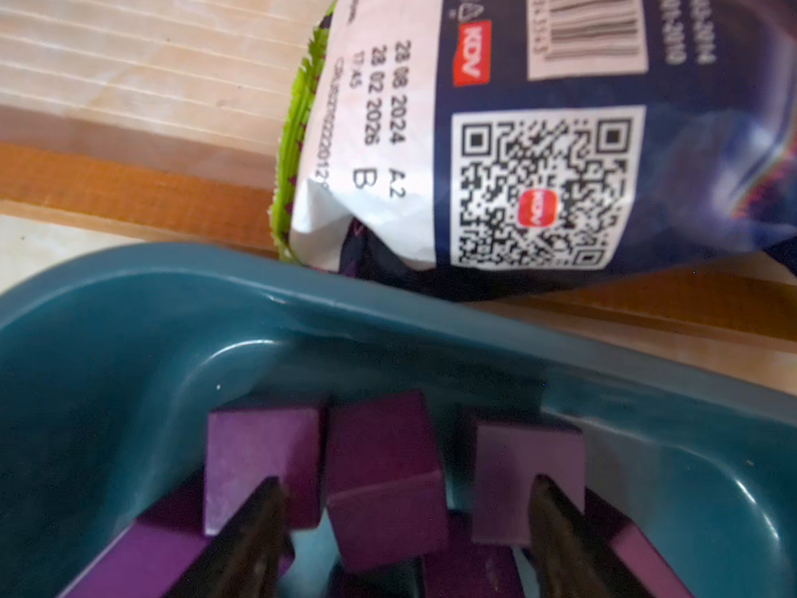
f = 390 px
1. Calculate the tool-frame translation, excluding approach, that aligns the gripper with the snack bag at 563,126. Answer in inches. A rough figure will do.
Right by 1 in, then up by 3 in.
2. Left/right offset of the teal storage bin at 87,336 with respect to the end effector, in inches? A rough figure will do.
Left by 3 in.
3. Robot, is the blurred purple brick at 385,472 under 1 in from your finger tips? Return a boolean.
True
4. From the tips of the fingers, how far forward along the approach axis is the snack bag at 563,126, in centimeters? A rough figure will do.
1 cm.
